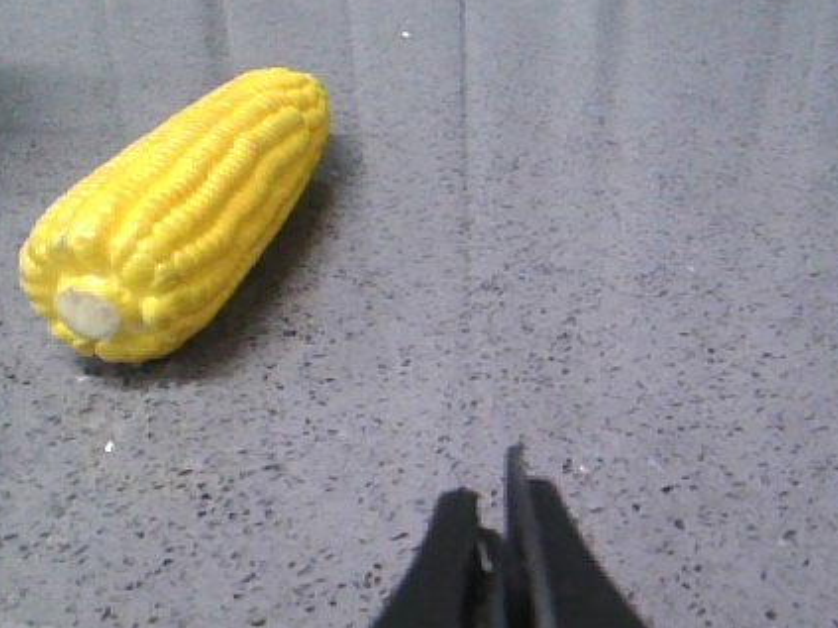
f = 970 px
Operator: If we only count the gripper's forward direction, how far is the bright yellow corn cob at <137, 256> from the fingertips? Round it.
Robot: 14 centimeters.
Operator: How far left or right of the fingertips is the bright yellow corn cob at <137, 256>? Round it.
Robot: Left by 9 centimeters.
